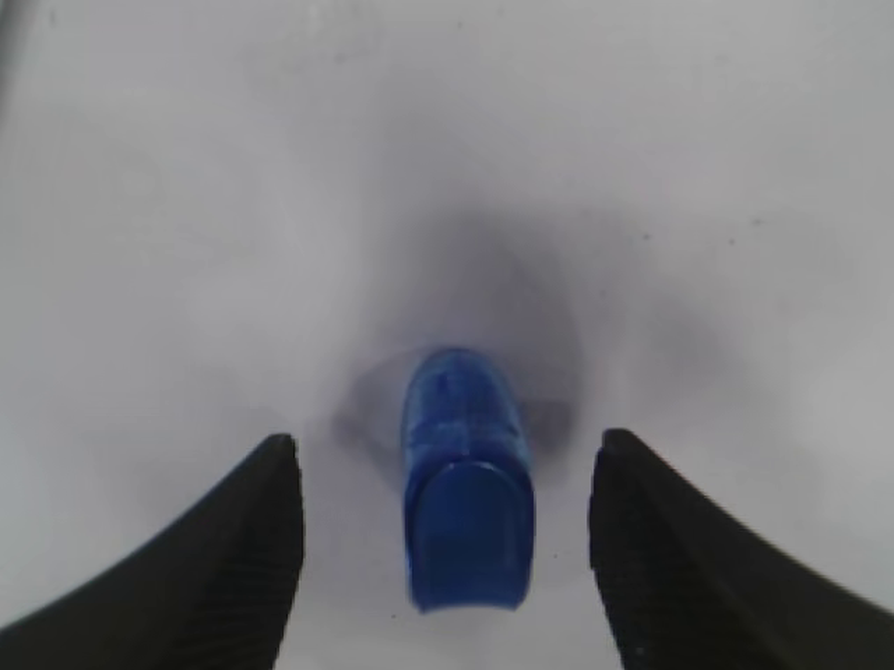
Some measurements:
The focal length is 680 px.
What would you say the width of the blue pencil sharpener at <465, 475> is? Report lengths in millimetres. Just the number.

18

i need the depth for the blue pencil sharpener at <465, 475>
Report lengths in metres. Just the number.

0.096

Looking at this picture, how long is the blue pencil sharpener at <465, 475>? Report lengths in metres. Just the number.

0.042

